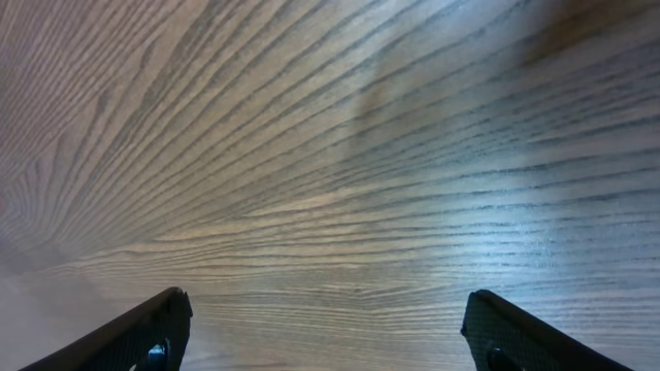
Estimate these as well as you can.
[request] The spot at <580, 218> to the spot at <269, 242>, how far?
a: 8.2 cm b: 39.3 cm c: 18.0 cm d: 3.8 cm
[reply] c
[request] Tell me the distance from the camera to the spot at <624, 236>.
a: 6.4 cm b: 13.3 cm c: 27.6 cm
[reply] b
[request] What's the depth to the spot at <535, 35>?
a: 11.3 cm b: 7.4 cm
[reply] a
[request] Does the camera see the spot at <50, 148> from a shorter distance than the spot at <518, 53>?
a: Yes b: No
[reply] b
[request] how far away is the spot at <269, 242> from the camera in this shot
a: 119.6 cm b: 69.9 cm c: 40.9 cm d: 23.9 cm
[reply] d
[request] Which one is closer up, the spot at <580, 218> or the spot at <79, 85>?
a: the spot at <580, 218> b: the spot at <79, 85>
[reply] a
